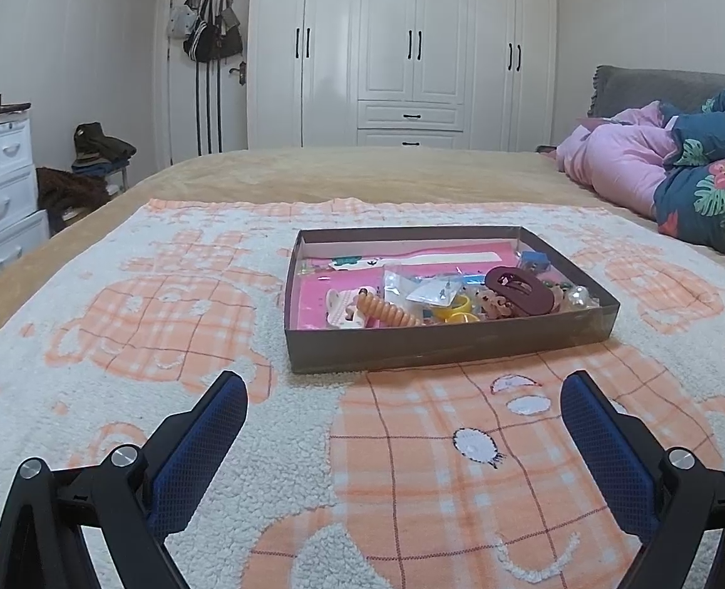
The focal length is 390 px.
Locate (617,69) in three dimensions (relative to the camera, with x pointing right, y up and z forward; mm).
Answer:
(1468, 1311, 1603)

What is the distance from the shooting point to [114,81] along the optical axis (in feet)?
6.634

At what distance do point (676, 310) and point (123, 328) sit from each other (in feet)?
1.981

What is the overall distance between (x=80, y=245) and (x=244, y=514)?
57.8 cm

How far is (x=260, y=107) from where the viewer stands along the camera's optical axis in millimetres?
2426

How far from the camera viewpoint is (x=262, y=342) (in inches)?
12.83

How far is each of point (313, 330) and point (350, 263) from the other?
0.206m

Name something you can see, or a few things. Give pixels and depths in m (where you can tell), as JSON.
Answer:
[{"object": "yellow ring", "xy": [459, 305]}, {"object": "white wardrobe", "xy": [415, 48], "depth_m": 2.321}, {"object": "orange-and-white blanket", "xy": [402, 499], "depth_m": 0.185}, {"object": "orange spiral tie", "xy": [390, 311]}, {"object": "shallow brown box", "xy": [446, 348], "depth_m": 0.294}]

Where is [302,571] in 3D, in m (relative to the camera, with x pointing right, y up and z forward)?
(-0.032, -0.131, 0.146)

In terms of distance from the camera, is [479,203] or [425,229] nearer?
[425,229]

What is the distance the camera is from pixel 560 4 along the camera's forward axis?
2107 mm

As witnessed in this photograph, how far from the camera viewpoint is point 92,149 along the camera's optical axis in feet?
5.806

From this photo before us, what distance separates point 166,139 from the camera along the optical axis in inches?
114.52

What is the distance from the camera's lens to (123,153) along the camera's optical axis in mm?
1879

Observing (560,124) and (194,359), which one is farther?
(560,124)

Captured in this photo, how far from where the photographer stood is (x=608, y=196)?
0.870m

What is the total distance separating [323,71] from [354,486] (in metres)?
2.731

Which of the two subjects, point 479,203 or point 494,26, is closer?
point 479,203
